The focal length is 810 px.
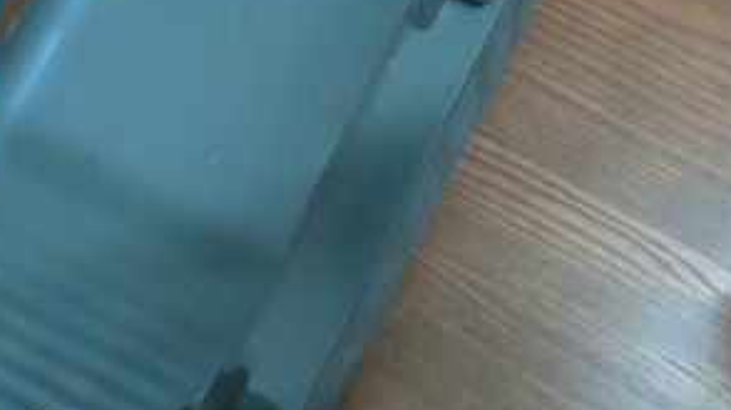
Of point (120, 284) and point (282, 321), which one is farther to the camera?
point (120, 284)

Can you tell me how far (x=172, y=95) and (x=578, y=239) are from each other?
0.23 m

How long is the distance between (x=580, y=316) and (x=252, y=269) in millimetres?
169

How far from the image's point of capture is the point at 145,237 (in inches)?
17.59

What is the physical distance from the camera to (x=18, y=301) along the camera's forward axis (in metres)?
0.46

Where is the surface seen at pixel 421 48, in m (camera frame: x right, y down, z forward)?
(0.011, -0.030, 0.157)

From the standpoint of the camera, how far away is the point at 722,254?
15.40 inches

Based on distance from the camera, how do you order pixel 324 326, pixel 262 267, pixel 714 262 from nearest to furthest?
pixel 324 326, pixel 714 262, pixel 262 267

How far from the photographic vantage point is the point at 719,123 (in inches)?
15.78

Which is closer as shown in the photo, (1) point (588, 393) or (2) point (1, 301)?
(1) point (588, 393)

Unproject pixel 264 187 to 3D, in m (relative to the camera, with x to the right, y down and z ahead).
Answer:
(-0.050, -0.009, 0.438)

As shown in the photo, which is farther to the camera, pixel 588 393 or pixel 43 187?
pixel 43 187

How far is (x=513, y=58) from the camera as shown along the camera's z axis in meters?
0.43

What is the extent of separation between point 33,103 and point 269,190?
13.9cm

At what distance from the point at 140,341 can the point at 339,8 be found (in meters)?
0.20

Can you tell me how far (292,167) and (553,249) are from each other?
142mm

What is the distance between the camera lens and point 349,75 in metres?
0.44

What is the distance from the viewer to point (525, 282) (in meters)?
0.41

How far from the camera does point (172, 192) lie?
44.8 cm

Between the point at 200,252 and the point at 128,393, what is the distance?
7.8cm

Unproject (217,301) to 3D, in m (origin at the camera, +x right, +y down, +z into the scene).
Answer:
(-0.072, 0.049, 0.434)

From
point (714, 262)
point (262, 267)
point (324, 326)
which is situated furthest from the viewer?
point (262, 267)

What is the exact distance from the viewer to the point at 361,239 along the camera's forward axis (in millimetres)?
151
